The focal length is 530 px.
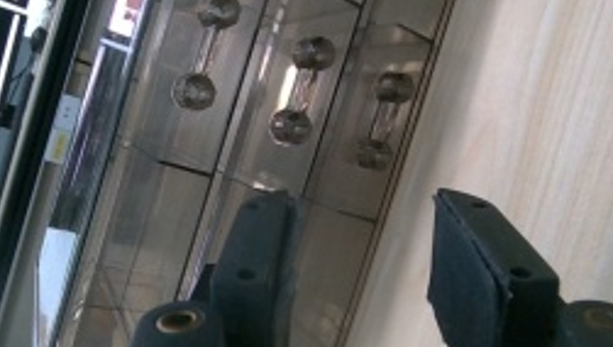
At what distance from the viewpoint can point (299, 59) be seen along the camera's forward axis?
0.584 feet

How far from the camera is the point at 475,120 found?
17.9 cm

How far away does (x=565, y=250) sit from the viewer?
14.0 centimetres

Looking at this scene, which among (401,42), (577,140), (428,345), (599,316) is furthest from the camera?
(401,42)

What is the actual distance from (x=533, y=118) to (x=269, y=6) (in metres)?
0.09

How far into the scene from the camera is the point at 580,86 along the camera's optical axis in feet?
0.49

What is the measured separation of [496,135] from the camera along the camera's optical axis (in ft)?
0.56

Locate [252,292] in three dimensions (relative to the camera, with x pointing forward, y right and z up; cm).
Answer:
(7.4, -0.8, -1.7)

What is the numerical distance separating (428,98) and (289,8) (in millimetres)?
63

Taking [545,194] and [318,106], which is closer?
[545,194]

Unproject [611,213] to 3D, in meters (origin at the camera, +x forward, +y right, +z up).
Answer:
(0.132, 0.077, -0.010)

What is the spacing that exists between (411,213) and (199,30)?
96mm

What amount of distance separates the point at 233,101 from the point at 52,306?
85 mm

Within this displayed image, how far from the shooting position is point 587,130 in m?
0.14

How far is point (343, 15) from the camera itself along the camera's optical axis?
0.600 ft

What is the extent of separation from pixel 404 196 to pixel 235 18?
0.09 m

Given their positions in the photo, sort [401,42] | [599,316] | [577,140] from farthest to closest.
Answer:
[401,42] > [577,140] > [599,316]

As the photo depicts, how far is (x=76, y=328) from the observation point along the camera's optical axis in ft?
0.52

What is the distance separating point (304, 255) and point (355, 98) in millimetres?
59

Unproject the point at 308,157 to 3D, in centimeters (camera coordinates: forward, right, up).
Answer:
(18.6, 0.1, 0.5)

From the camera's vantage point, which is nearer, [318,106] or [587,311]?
[587,311]

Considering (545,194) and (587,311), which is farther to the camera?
(545,194)

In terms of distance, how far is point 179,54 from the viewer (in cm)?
16.1
